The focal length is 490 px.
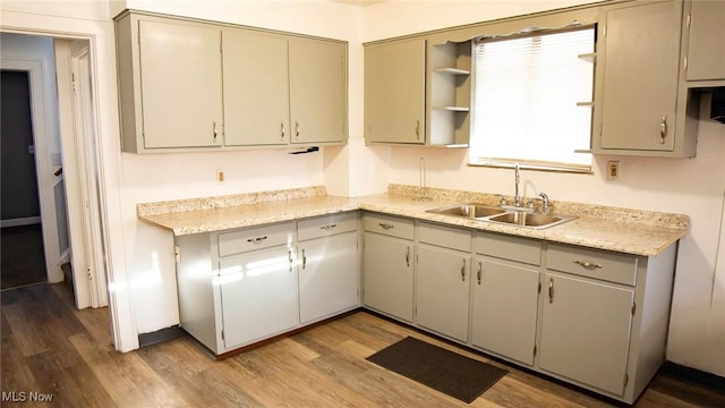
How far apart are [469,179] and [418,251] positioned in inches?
30.6

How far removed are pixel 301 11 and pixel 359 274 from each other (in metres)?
2.08

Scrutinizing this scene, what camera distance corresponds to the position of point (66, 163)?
3.99 metres

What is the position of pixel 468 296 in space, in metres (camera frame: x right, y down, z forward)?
(0.70, 0.61, 3.23)

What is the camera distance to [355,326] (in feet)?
12.3

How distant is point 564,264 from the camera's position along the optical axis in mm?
2727

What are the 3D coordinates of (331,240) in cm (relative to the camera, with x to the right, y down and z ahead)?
(-23, 28, 370)

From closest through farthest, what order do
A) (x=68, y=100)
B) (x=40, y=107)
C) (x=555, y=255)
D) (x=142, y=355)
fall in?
(x=555, y=255)
(x=142, y=355)
(x=68, y=100)
(x=40, y=107)

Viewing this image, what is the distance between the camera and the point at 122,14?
2959 millimetres

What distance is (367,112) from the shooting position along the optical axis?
163 inches

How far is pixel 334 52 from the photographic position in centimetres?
395

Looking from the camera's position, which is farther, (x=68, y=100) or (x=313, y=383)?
(x=68, y=100)

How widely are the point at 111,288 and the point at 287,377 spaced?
4.41ft

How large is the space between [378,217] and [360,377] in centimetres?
123

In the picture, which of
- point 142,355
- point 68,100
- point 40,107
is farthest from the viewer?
point 40,107

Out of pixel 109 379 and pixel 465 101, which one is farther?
pixel 465 101

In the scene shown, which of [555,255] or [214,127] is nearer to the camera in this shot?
[555,255]

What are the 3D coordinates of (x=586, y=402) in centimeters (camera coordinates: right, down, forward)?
(123, 109, 269)

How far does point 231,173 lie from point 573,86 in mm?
2506

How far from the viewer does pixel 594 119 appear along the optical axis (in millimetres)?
2846

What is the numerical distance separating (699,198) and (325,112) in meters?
2.57

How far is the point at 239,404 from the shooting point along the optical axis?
107 inches

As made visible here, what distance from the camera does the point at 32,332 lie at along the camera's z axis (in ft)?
12.0
